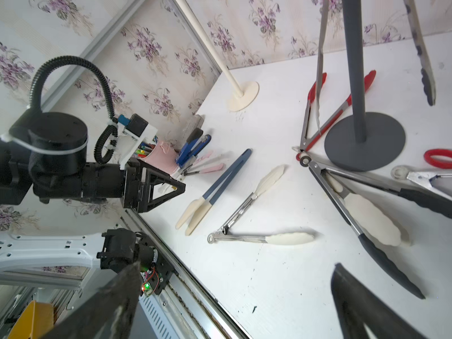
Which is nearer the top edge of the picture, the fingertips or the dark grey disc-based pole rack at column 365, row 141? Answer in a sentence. The dark grey disc-based pole rack at column 365, row 141 is closer to the top edge than the fingertips.
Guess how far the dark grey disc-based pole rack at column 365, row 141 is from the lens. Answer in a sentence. The camera is 0.392 metres from the dark grey disc-based pole rack.
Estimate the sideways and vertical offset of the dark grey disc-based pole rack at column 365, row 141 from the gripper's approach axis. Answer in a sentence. The in-plane displacement from the gripper axis to the dark grey disc-based pole rack at column 365, row 141 amounts to 0.270 metres right and 0.042 metres down.
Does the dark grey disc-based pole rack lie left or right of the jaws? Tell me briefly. Looks like right.
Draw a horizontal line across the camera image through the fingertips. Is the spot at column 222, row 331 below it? Yes.
